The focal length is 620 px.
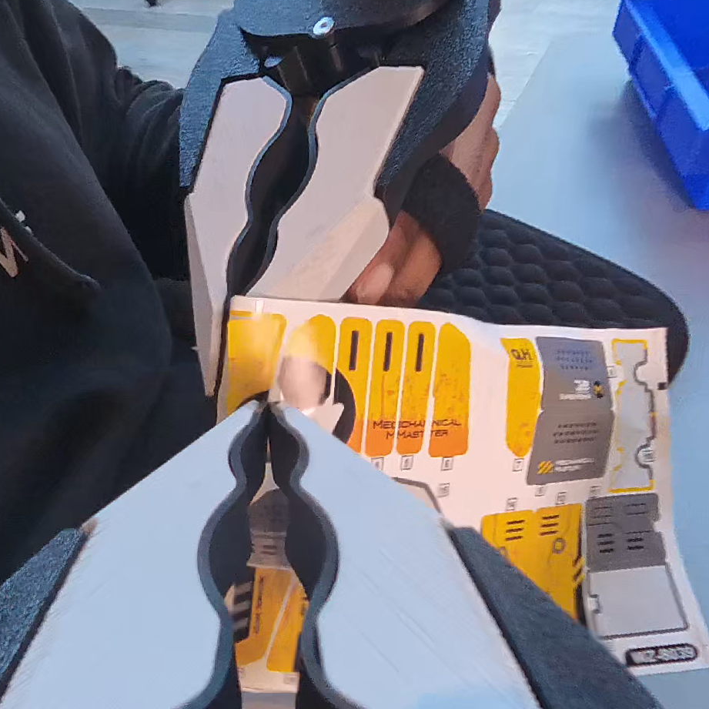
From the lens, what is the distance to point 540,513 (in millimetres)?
185

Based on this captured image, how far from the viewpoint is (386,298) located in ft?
0.658

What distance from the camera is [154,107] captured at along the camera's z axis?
37.6 centimetres

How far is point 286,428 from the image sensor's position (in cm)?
12.1

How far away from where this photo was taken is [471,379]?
17.9 centimetres

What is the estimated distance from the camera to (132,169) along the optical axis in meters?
0.371
